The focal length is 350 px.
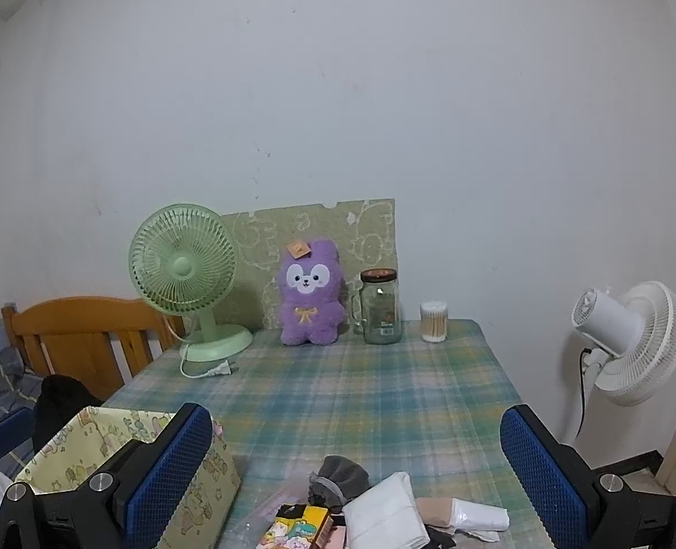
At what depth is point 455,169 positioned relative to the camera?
2.322 ft

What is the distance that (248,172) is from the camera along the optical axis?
75.8 cm

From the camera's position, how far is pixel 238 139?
74.2cm

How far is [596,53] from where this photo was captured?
577mm

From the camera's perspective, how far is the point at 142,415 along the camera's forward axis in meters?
0.323

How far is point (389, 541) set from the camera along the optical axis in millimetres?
208

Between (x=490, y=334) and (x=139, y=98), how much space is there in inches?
42.82

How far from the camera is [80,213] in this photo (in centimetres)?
82.2

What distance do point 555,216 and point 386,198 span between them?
1.321 ft

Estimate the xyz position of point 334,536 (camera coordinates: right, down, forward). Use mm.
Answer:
(-7, 235, 251)

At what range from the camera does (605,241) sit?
0.688 meters

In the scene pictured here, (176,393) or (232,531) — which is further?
(176,393)

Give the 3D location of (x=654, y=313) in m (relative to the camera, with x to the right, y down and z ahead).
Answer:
(0.653, 0.062, 0.499)

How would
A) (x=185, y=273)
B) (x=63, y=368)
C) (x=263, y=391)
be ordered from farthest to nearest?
1. (x=63, y=368)
2. (x=185, y=273)
3. (x=263, y=391)

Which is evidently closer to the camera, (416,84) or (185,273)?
(185,273)

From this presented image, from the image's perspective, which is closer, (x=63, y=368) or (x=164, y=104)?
(x=164, y=104)

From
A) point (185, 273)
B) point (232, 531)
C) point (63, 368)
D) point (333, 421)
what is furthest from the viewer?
point (63, 368)

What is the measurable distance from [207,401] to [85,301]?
0.655m

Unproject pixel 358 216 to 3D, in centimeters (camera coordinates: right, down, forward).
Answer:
(4.4, -12.7, 75.9)

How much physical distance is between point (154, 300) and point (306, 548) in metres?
0.538

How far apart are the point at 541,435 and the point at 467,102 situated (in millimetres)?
763

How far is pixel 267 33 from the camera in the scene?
67.6cm

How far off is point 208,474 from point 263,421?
196 millimetres
